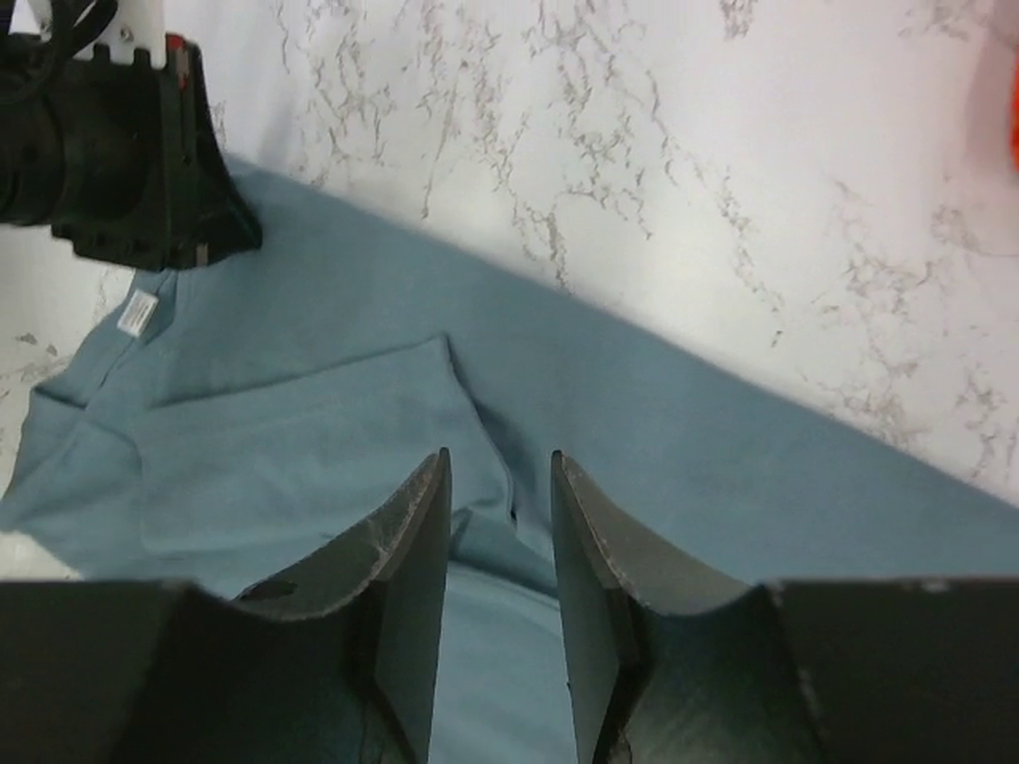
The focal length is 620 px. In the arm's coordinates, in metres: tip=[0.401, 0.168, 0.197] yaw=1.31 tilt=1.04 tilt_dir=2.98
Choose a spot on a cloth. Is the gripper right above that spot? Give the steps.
Cloth: pixel (203, 449)
Going straight down, the gripper lands at: (560, 478)
Gap right in the picture: about -0.210 m
Gap up in the picture: about 0.019 m
Picture right, in the arm's axes = (cos(yaw), sin(yaw)) = (cos(1.31), sin(1.31)) = (0.258, 0.966)
Picture up, in the arm's axes = (-sin(yaw), cos(yaw)) = (-0.966, 0.258)
Move = gap right * picture right + gap up * picture up = -0.210 * (0.258, 0.966) + 0.019 * (-0.966, 0.258) = (-0.073, -0.198) m
New position = tip + move = (0.401, 0.168) + (-0.073, -0.198) = (0.328, -0.030) m
Distance to move = sqrt((-0.073)^2 + (-0.198)^2) = 0.211 m
Lined up (within 0.02 m)? 0.211 >= 0.02, so no
